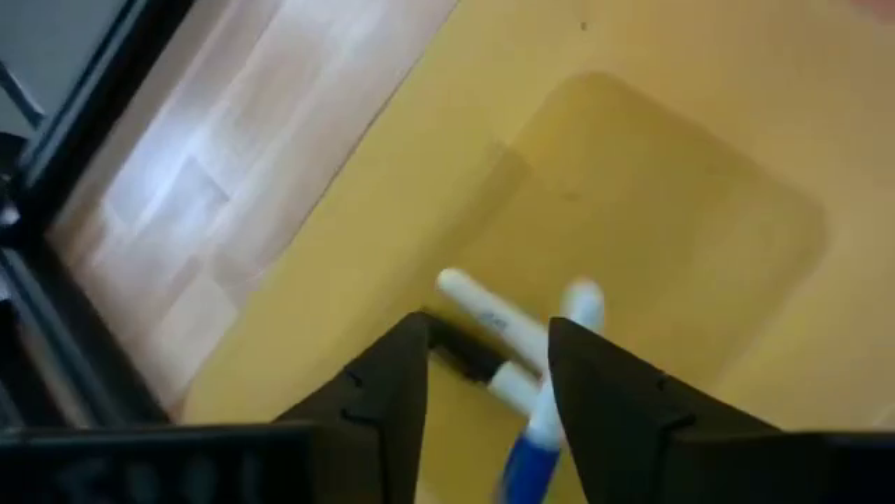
Q: The dark cap near (x=470, y=352): still ahead of the fingertips after they advance 30 mm in the direction they face?
A: Yes
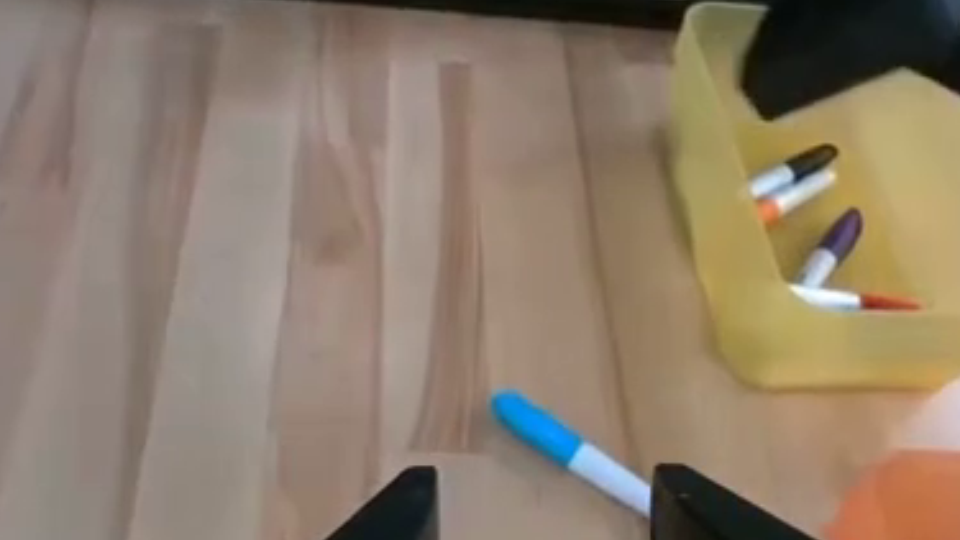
Q: The yellow bin near (x=833, y=249): still ahead of the fingertips after they advance 500 mm in the direction they face?
A: No
